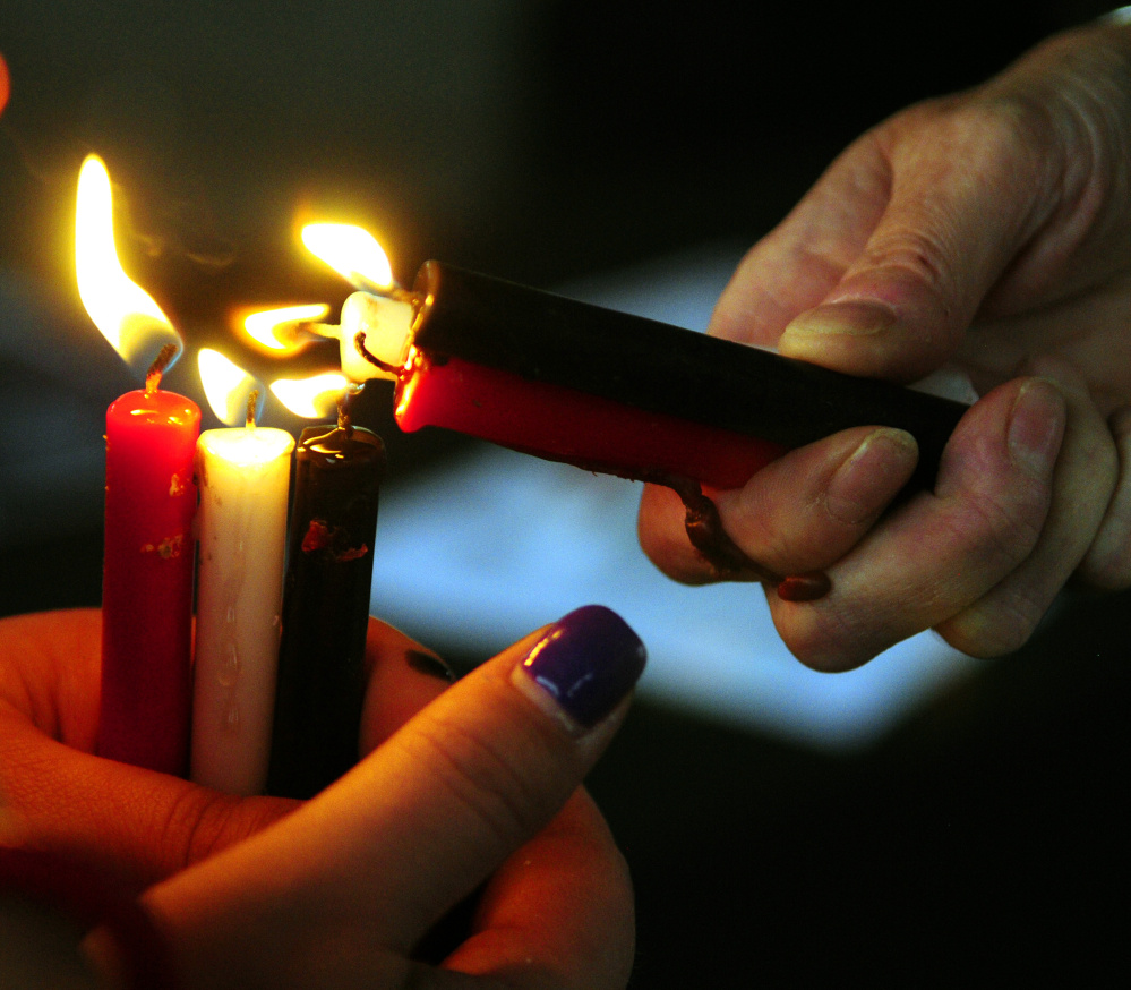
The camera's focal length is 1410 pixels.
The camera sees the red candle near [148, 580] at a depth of 18.4 centimeters.
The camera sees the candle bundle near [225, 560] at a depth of 18.7 centimeters.
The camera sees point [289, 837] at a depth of 16.0 centimeters.
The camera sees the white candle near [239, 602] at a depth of 18.9 centimeters.
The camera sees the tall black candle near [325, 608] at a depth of 19.2 centimeters.
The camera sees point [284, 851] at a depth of 15.8 centimeters.
